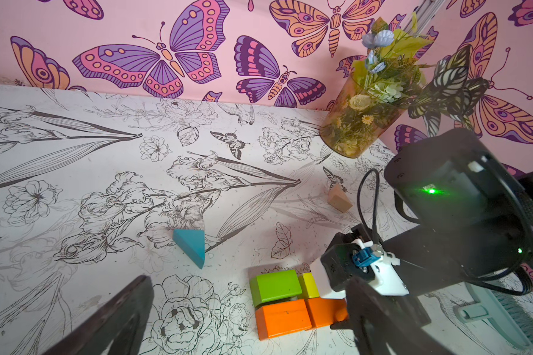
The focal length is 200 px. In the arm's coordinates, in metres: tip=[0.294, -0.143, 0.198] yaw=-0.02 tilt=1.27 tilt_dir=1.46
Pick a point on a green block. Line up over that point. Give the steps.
Green block: pixel (274, 286)
Spot straight below the gripper: (199, 346)
Gap right in the picture: about 0.082 m
Gap up in the picture: about 0.057 m
Picture right, in the arm's axes = (cos(yaw), sin(yaw)) = (cos(-0.02), sin(-0.02)) = (1.000, -0.020)
Picture up, in the arm's axes = (-sin(yaw), cos(yaw)) = (0.020, 1.000)
Move = gap right * picture right + gap up * picture up = 0.082 * (1.000, -0.020) + 0.057 * (0.020, 1.000) = (0.083, 0.055) m
Target = tip + move = (0.294, -0.143) + (0.083, 0.055) = (0.377, -0.088) m
Length of the move = sqrt(0.083^2 + 0.055^2) = 0.100 m
Lined up before moving (within 0.02 m)? 0.100 >= 0.02, so no
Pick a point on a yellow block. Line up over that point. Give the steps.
Yellow block: pixel (310, 292)
Spot straight below the gripper: (199, 346)
Gap right in the picture: about 0.135 m
Gap up in the picture: about 0.055 m
Picture right, in the arm's axes = (cos(yaw), sin(yaw)) = (cos(-0.02), sin(-0.02)) = (1.000, -0.020)
Picture up, in the arm's axes = (-sin(yaw), cos(yaw)) = (0.020, 1.000)
Move = gap right * picture right + gap up * picture up = 0.135 * (1.000, -0.020) + 0.055 * (0.020, 1.000) = (0.136, 0.052) m
Target = tip + move = (0.294, -0.143) + (0.136, 0.052) = (0.430, -0.091) m
Length of the move = sqrt(0.136^2 + 0.052^2) = 0.146 m
Lined up before moving (within 0.02 m)? 0.146 >= 0.02, so no
